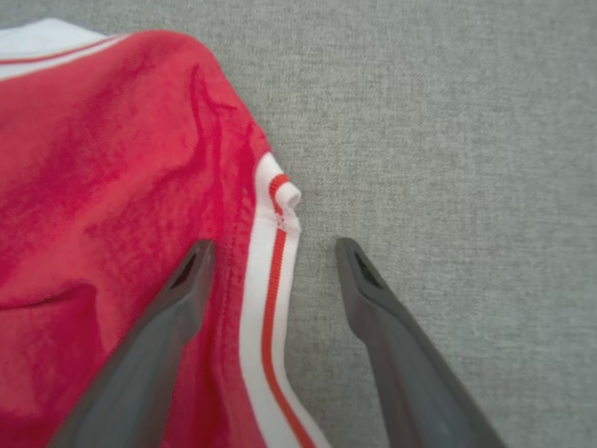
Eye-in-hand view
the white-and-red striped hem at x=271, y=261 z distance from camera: 97 millimeters
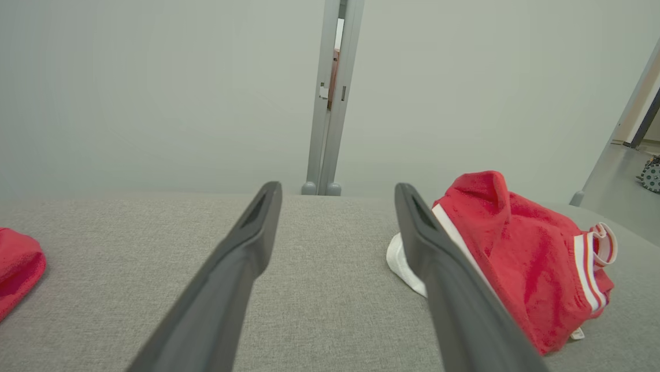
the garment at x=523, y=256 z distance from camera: 264 millimeters
